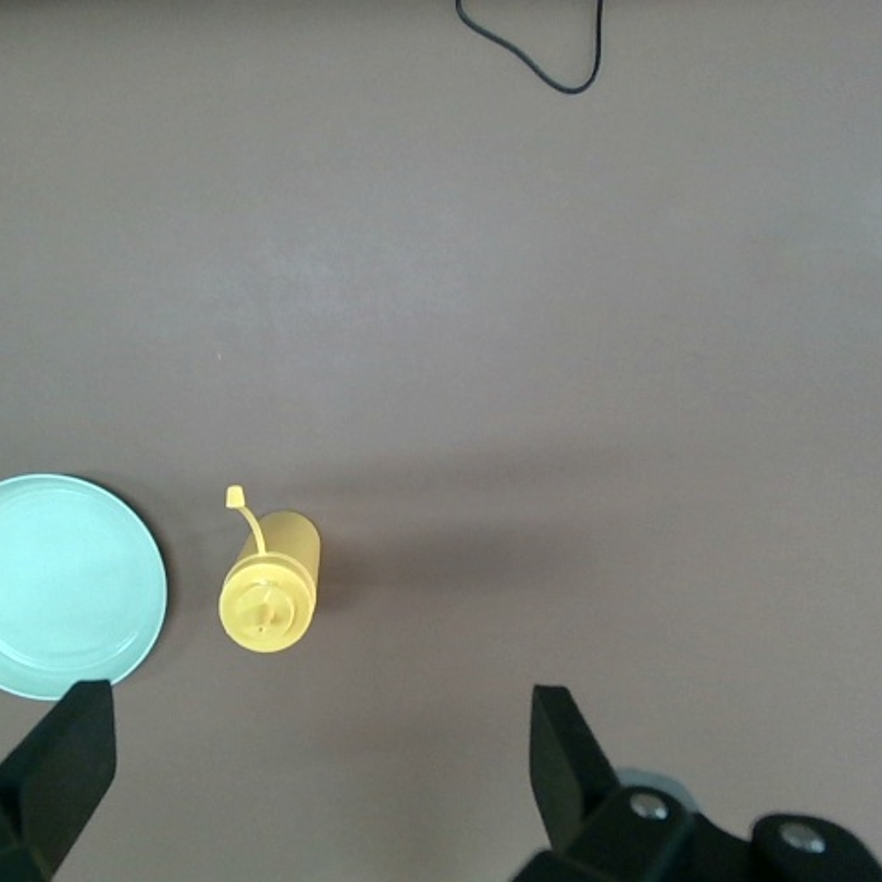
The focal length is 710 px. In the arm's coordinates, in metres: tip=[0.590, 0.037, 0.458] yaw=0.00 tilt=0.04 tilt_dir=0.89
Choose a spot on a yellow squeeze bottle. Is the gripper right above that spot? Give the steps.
Yellow squeeze bottle: at (271, 583)
Spot straight below the gripper: (344, 470)
Gap right in the image ≈ -0.047 m
Gap up in the image ≈ -0.053 m
Image right, in the arm's axes = (cos(yaw), sin(yaw)) = (cos(0.00), sin(0.00)) = (1.000, 0.000)
Image up, in the arm's axes = (-sin(yaw), cos(yaw)) = (0.000, 1.000)
Move = gap right × image right + gap up × image up = -0.047 × (1.000, 0.000) + (-0.053) × (0.000, 1.000) = (-0.047, -0.053) m
New position = tip + move = (0.590, 0.037) + (-0.047, -0.053) = (0.543, -0.016) m
Length of the move = √((-0.047)² + (-0.053)²) = 0.071 m
Lined up (within 0.02 m)? 0.071 ≥ 0.02, so no
